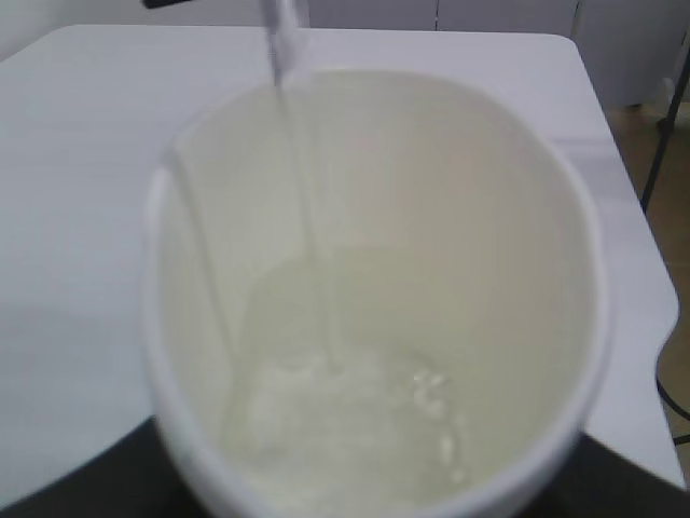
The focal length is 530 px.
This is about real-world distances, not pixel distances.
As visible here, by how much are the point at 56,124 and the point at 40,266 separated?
0.568 ft

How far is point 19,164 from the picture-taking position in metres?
0.38

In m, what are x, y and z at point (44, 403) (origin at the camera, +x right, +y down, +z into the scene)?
(-0.129, 0.069, 0.230)

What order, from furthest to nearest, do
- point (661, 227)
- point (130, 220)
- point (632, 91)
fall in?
point (632, 91)
point (661, 227)
point (130, 220)

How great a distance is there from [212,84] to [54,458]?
340 millimetres

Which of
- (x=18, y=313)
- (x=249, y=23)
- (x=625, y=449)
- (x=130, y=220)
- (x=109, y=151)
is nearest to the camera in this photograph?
(x=625, y=449)

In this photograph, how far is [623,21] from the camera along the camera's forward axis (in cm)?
137.8

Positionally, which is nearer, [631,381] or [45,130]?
[631,381]

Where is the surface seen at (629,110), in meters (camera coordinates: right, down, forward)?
(0.855, -0.394, 1.613)

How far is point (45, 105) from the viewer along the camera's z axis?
0.45m

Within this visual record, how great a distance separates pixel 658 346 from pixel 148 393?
8.87 inches

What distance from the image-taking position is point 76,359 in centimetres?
24.6

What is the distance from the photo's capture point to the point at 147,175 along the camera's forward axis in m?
0.36

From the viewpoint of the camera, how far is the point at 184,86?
0.47m

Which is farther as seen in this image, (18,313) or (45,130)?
(45,130)

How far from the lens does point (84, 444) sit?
215 mm

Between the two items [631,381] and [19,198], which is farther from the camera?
[19,198]

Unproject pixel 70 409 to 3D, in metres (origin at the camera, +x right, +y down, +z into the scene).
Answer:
(-0.116, 0.071, 0.227)

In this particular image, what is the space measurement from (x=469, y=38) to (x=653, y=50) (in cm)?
120.7

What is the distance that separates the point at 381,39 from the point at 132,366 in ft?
1.36

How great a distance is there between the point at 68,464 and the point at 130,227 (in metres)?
0.15

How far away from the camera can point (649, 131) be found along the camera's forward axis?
154.1cm

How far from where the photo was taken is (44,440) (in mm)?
216
